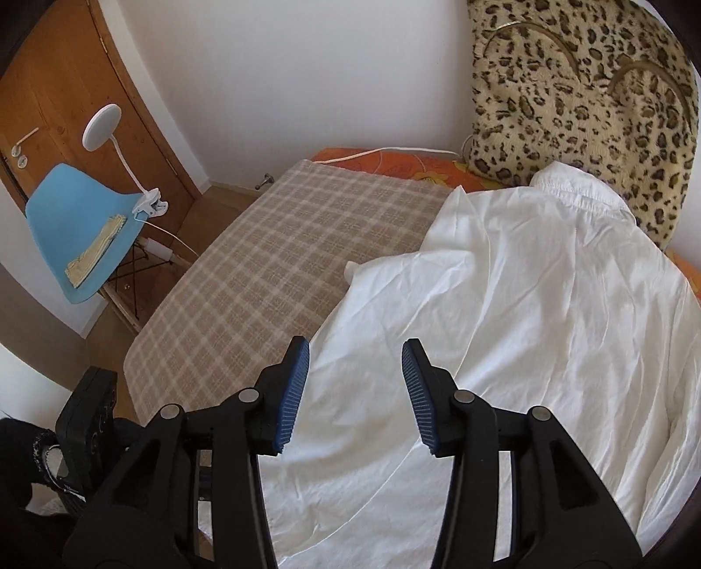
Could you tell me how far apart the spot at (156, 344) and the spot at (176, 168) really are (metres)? 1.353
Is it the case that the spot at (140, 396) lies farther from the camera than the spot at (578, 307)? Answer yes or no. Yes
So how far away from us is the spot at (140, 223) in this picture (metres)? 0.564
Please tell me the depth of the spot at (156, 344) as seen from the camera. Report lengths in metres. 0.354
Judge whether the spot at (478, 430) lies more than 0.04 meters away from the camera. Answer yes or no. Yes
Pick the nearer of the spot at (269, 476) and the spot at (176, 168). spot at (269, 476)
